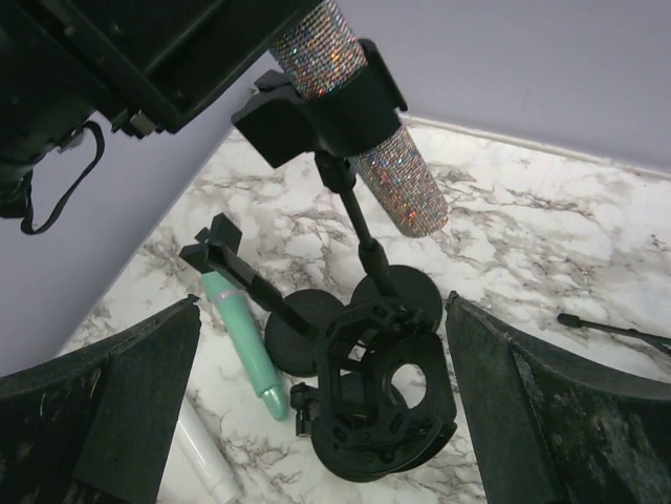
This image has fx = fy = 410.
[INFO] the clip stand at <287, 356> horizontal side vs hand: left
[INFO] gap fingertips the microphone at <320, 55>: 115 mm
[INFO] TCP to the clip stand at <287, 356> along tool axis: 143 mm
